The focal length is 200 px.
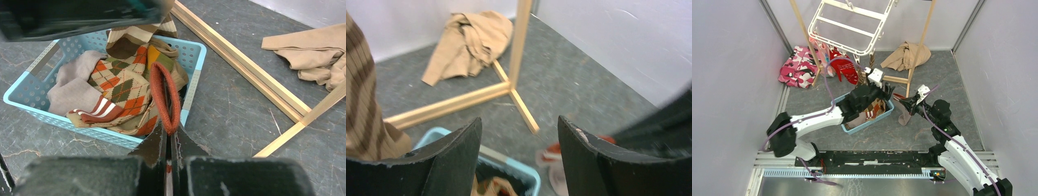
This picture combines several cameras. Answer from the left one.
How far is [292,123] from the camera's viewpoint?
0.357 meters

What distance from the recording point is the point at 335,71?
387 mm

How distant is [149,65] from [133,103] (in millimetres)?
80

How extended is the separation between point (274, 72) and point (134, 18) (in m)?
0.394

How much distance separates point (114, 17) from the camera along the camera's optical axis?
0.376ft

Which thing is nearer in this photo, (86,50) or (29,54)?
(86,50)

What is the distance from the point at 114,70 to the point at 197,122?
184mm

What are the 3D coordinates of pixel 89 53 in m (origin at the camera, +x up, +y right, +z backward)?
(0.095, -0.175, -0.412)

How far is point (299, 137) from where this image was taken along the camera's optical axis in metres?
0.344

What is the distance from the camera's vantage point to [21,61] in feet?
1.559

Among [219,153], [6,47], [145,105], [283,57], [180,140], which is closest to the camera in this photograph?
[180,140]

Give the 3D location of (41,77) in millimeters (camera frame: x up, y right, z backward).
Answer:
(39, -257, -381)

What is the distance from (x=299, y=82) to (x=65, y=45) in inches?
19.31

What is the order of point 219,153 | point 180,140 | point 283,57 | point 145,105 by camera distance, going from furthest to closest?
point 283,57 → point 219,153 → point 145,105 → point 180,140

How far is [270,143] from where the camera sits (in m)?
0.339

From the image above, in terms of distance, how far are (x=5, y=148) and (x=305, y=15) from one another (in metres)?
0.747

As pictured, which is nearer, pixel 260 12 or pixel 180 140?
pixel 180 140

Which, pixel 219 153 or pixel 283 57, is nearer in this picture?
pixel 219 153

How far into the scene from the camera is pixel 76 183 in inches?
1.23

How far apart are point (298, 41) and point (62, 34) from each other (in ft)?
1.598

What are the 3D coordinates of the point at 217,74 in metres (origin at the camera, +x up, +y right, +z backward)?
(0.051, 0.097, -0.428)

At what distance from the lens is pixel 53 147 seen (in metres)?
0.349

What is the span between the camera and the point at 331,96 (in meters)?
0.261
